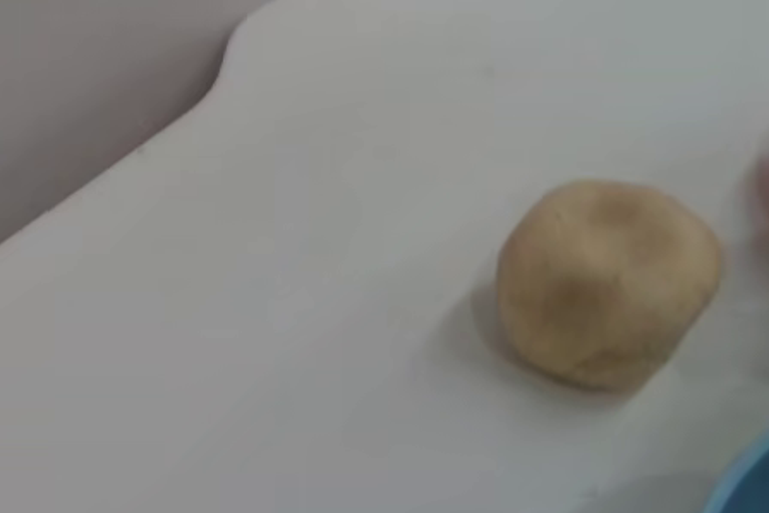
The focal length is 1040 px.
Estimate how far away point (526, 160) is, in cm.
38.0
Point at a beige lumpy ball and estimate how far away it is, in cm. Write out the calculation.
Position in the image: (608, 275)
Edge pixels: (539, 368), (662, 194)
Apparent size = √((662 − 539)² + (368 − 194)²) = 213 px
True size ≈ 6.1 cm
Distance = focal length × true size / apparent size = 1040 × 6.1 / 213 = 29.8 cm
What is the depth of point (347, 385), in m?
0.31
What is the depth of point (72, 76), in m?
0.38
